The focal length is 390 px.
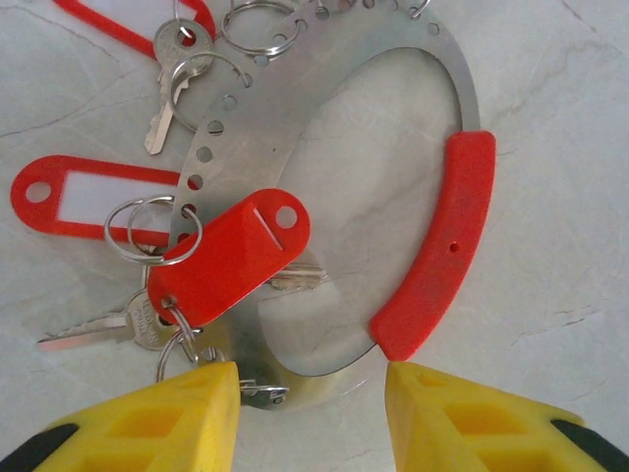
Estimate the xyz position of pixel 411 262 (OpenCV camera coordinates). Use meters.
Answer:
(0.034, 0.008, 0.127)

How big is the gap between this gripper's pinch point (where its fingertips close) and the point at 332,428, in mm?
37

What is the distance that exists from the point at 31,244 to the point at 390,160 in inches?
4.25

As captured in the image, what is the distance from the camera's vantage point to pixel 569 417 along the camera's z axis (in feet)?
0.21

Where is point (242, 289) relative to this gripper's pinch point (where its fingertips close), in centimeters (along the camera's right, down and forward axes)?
(-1.9, -2.1, 1.2)

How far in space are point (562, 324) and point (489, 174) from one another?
0.06 metres

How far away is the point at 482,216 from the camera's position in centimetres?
12.6

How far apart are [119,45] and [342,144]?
0.07 metres

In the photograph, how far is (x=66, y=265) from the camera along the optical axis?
10.6 centimetres

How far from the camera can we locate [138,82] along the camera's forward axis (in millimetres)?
111

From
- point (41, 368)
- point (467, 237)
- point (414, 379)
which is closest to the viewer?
point (414, 379)

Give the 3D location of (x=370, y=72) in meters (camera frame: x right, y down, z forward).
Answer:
(0.020, -0.054, 0.126)

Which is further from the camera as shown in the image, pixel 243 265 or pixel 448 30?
pixel 448 30

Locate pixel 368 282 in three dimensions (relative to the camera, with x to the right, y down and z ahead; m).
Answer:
(0.019, 0.015, 0.124)

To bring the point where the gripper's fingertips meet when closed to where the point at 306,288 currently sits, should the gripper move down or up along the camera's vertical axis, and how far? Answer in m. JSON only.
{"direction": "up", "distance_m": 0.019}

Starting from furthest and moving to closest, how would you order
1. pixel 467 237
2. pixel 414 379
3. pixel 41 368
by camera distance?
pixel 467 237
pixel 41 368
pixel 414 379

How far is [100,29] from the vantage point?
109 millimetres

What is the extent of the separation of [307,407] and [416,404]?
5.7cm

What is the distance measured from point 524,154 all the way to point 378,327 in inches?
3.21

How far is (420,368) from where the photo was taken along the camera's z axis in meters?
0.09

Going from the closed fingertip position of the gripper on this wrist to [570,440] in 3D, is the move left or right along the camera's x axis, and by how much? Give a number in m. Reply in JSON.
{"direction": "right", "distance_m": 0.039}

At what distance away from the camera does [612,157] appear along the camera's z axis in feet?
0.48

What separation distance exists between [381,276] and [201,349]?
5.9 centimetres

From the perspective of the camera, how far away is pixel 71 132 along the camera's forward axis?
10.7cm

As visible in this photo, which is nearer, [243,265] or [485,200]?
[243,265]

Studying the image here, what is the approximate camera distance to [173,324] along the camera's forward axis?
0.11m

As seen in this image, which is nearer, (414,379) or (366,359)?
(414,379)
